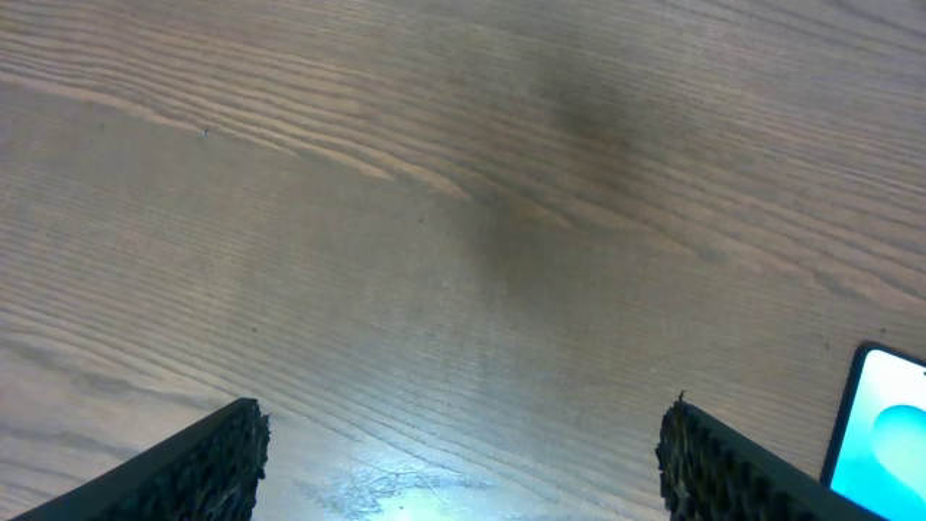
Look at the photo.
Q: in the end effector's frame, how should the end effector translate to align with the phone? (in millimeters)
254 mm to the right, 163 mm down
Teleop check — nudging the hand 200 mm forward, would it still be short of the phone?
no
